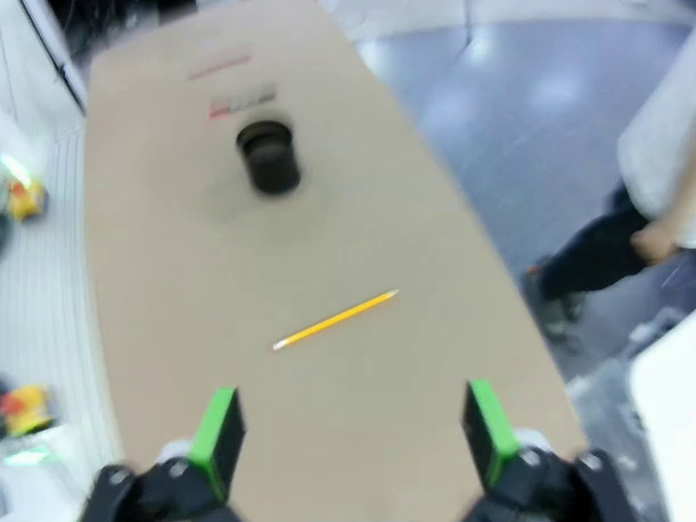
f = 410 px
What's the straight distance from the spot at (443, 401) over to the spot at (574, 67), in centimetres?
About 260.9 cm
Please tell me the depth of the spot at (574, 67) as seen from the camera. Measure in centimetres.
About 220.2 cm
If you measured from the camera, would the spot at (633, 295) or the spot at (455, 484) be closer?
The spot at (455, 484)
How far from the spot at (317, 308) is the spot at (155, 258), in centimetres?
About 26.3 cm
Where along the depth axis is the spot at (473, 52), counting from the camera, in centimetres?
About 222.8 cm
